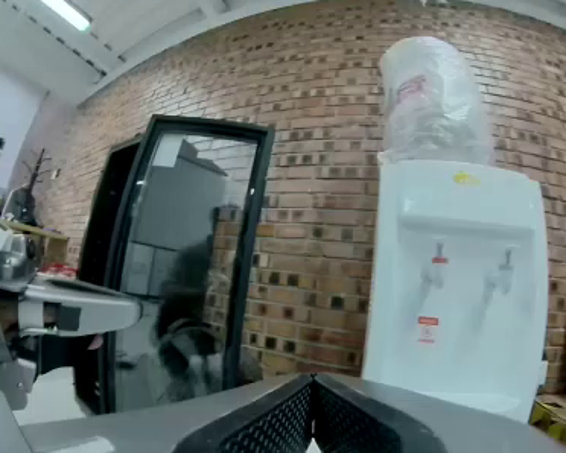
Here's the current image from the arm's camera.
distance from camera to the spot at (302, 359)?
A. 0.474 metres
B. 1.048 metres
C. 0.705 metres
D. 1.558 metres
C
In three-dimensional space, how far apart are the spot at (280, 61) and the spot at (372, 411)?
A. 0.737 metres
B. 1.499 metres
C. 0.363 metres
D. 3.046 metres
B
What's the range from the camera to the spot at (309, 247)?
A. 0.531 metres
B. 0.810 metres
B
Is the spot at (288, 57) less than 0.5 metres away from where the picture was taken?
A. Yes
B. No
B
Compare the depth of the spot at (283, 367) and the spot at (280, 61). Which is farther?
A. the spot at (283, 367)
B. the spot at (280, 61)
B
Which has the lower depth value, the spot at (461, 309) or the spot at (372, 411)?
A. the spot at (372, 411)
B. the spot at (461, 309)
A
